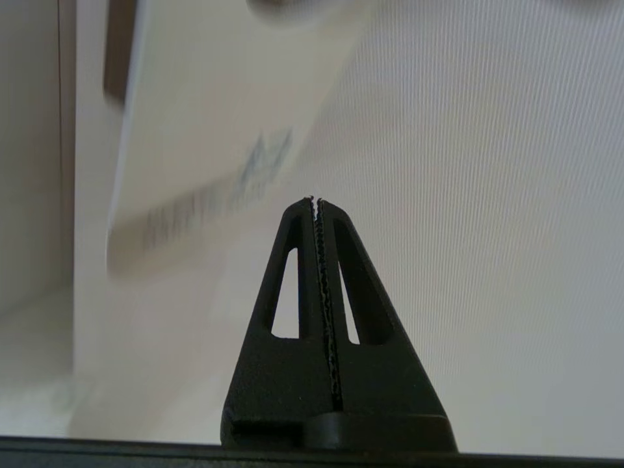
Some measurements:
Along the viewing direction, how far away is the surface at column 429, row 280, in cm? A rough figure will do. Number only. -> 22
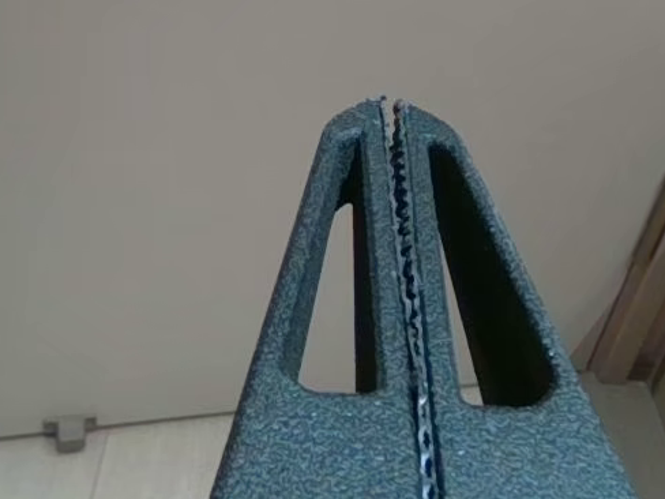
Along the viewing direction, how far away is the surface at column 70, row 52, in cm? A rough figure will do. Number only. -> 62
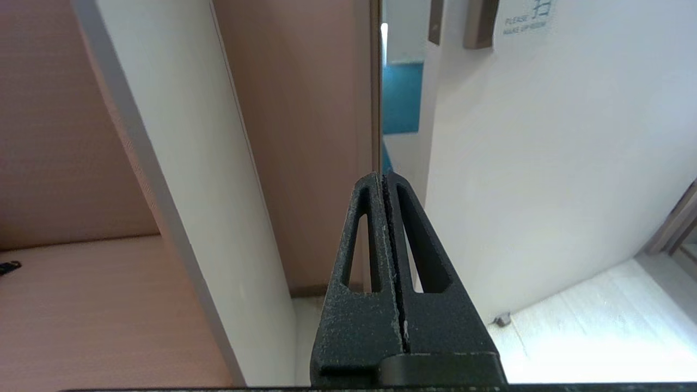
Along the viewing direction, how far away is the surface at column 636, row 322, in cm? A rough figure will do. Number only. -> 103
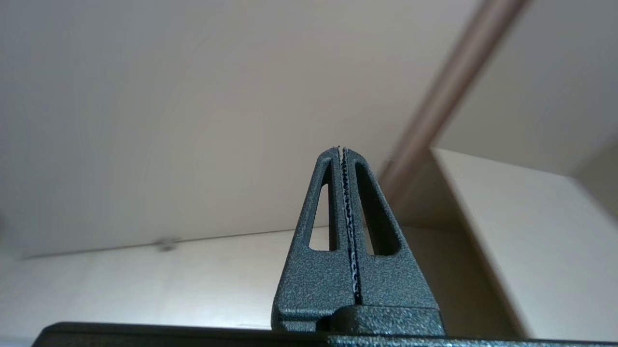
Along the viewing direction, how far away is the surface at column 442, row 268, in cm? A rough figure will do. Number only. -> 97
